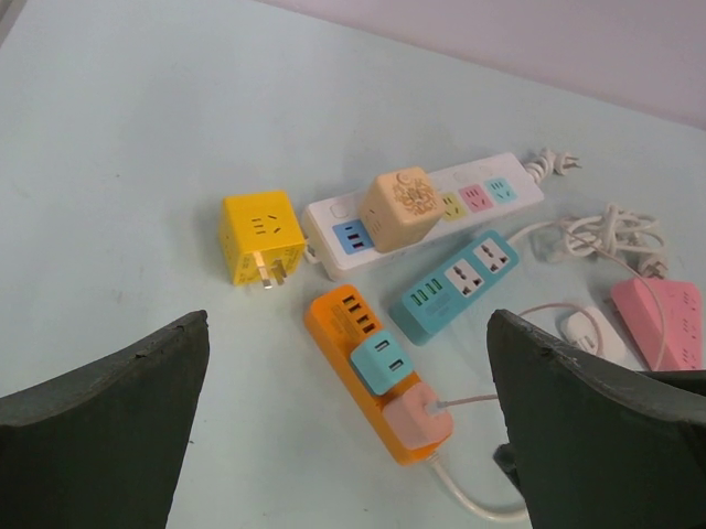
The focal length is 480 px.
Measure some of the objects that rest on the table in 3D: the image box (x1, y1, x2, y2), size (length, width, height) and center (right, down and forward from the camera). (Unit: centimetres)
yellow plug adapter: [218, 191, 306, 289], [7.2, 6.2, 5.9], [-8.5, -1.5, 42.4] cm
yellow plug adapter: [359, 166, 446, 253], [6.0, 5.7, 9.0], [3.8, -3.7, 46.3] cm

